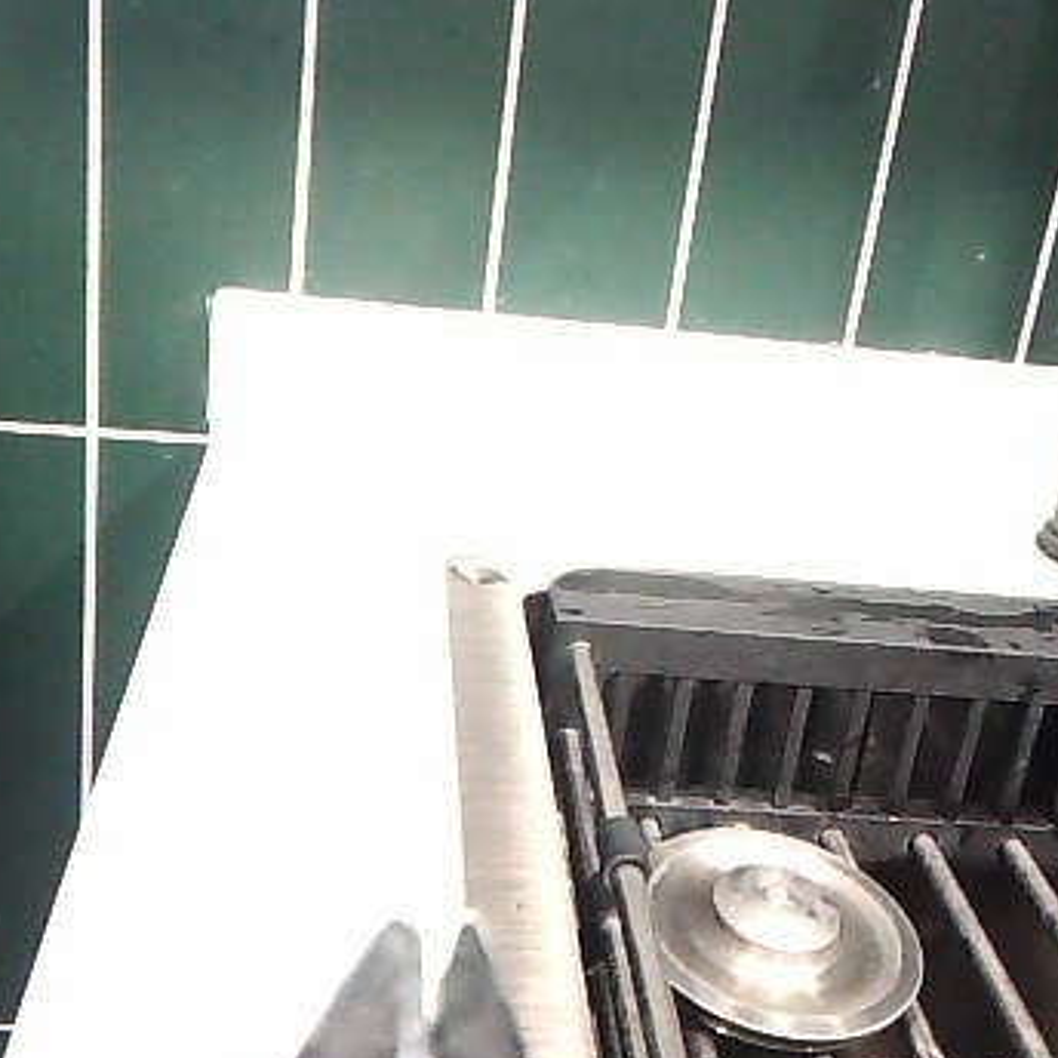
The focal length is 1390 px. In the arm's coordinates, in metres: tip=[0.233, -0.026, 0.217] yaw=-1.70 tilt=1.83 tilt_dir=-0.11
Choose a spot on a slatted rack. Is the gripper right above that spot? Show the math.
Slatted rack: at (1004, 908)
Spot straight below the gripper: below the picture
Gap right in the picture ≈ 0.173 m
Gap up in the picture ≈ 0.328 m
Picture right, in the arm's axes = (cos(yaw), sin(yaw)) = (cos(-1.70), sin(-1.70)) = (-0.129, -0.992)
Picture up, in the arm's axes = (-sin(yaw), cos(yaw)) = (0.992, -0.129)
Move = gap right × picture right + gap up × picture up = 0.173 × (-0.129, -0.992) + 0.328 × (0.992, -0.129) = (0.303, -0.214) m
New position = tip + move = (0.233, -0.026) + (0.303, -0.214) = (0.536, -0.240) m
Distance to move = √(0.303² + (-0.214)²) = 0.371 m
Lined up (within 0.02 m)? 0.371 ≥ 0.02, so no
